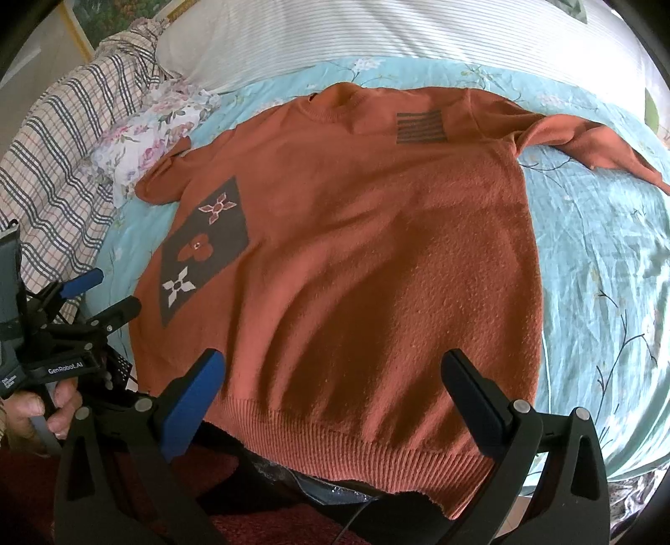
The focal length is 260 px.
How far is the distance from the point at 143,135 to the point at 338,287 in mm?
731

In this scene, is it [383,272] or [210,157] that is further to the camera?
[210,157]

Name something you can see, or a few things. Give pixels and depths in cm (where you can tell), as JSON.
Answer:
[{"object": "plaid blanket", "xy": [55, 151]}, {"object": "sweater", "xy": [356, 251], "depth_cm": 21.2}]

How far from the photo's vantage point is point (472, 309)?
0.144 m

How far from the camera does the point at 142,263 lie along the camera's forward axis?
319 millimetres

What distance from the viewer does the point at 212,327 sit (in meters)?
0.218

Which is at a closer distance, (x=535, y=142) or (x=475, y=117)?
(x=535, y=142)

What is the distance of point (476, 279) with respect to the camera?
0.503ft

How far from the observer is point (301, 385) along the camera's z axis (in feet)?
0.565

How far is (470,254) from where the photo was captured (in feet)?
0.539

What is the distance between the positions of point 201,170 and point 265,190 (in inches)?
7.78

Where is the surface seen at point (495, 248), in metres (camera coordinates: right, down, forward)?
(0.117, -0.019, 0.158)

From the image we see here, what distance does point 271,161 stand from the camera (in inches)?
13.59

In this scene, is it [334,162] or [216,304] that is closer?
[216,304]

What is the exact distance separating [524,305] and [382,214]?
141 millimetres

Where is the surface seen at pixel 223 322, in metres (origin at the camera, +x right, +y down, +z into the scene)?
(-0.100, 0.042, 0.217)

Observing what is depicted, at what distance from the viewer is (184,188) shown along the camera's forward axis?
392mm

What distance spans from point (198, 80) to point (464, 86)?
74.1 centimetres
